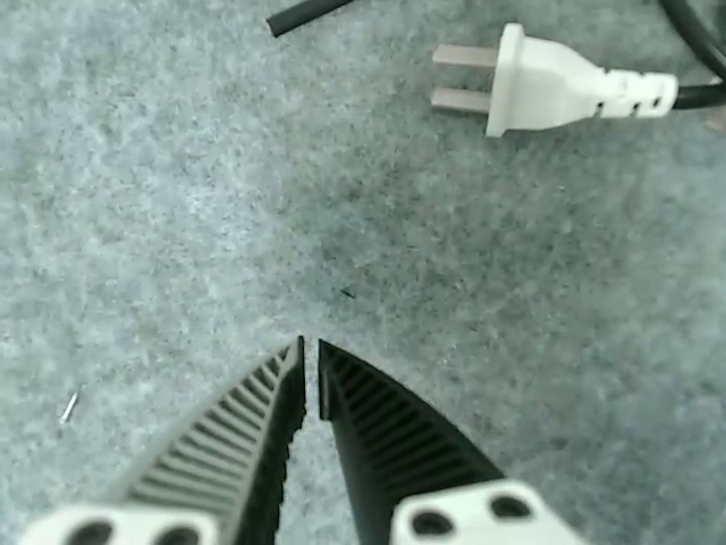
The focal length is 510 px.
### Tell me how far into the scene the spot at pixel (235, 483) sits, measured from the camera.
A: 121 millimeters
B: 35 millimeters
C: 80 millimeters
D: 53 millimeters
C

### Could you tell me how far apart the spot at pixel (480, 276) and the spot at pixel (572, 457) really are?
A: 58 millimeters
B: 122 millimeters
A

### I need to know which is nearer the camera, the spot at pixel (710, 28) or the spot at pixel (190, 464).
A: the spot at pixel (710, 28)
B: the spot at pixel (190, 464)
B

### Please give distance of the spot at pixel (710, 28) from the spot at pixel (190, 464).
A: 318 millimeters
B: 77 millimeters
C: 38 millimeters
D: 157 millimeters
D

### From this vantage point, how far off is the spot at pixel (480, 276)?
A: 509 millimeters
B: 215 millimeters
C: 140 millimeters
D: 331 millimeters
C

